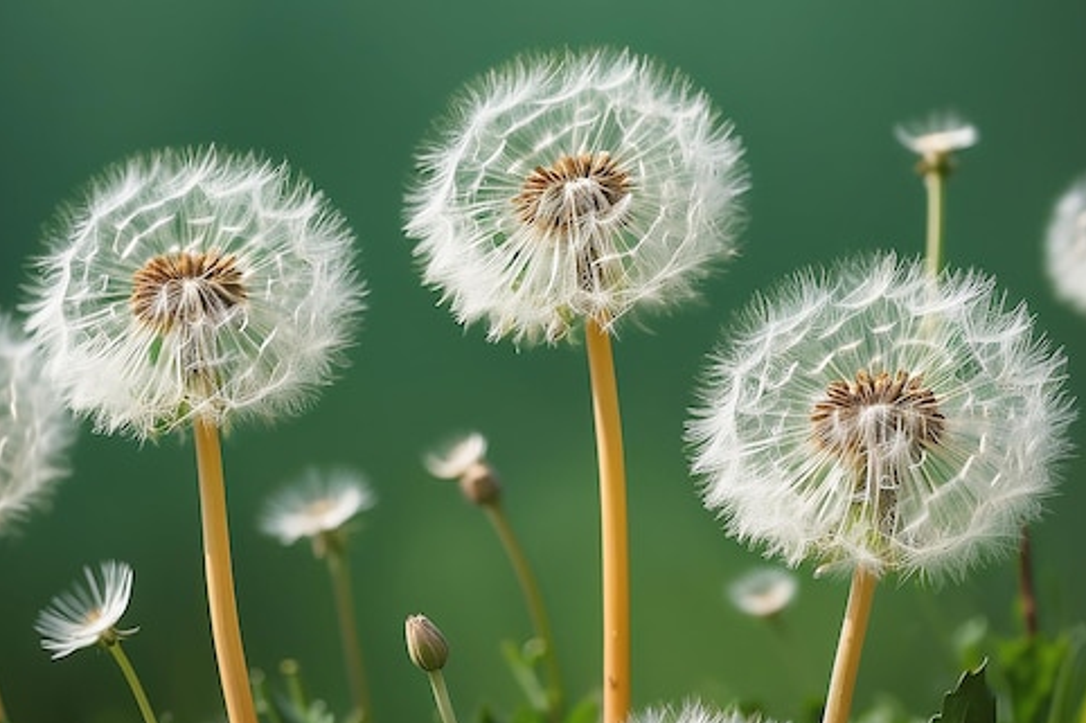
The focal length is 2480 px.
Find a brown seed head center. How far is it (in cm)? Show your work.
Pixel: (877, 417)
Edge pixels: (814, 424), (940, 413)
Span in the image = sqrt((940 - 814)**2 + (424 - 413)**2) = 126 px
Actual span ~ 1.6 cm
Depth = focal length * actual span / span in the image = 2480 * 1.6 / 126 = 31.5 cm
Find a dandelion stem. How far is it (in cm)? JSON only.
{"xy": [611, 534], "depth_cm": 32.1}
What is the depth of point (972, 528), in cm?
30.6
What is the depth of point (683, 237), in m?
0.324
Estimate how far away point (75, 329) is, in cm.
33.0
